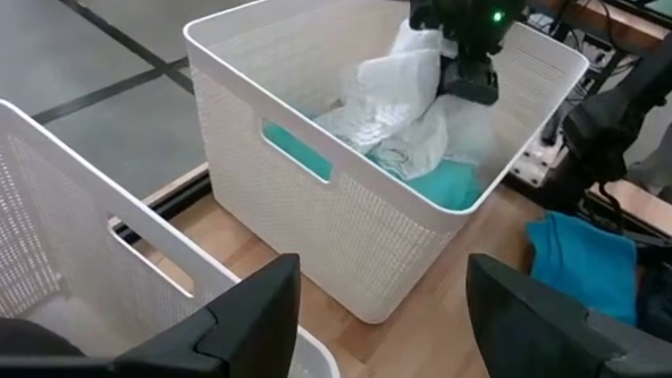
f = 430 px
For this photo, is point x=273, y=64 or point x=11, y=226 closer to the camera? Use a full sentence.
Of the two, point x=273, y=64 and point x=11, y=226, the one nearest the camera is point x=11, y=226.
Work out how far point x=66, y=344 is from the camera's viewpoint. Use a full sentence.
Point x=66, y=344 sits 35.6 centimeters from the camera.
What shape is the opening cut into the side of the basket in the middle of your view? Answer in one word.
Rectangular
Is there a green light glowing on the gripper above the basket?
Yes, there is.
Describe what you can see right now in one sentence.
A black robot gripper with a green light reaches into a white plastic basket holding teal cloth and crumpled whitish material, with a second white basket at the left, a blue cloth at the right and black gripper fingers in the foreground.
Check which of point x=359, y=331 and point x=41, y=37 is farther from the camera. Use a full sentence.
In this photo, of point x=359, y=331 and point x=41, y=37, the more distant one is point x=41, y=37.
Which has the lower depth value, the cloth at x=406, y=78 or point x=106, y=91? Use a full sentence.
Looking at the cloth at x=406, y=78 and point x=106, y=91, what sits nearer the lens is the cloth at x=406, y=78.
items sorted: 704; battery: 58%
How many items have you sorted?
I have sorted 704 items.
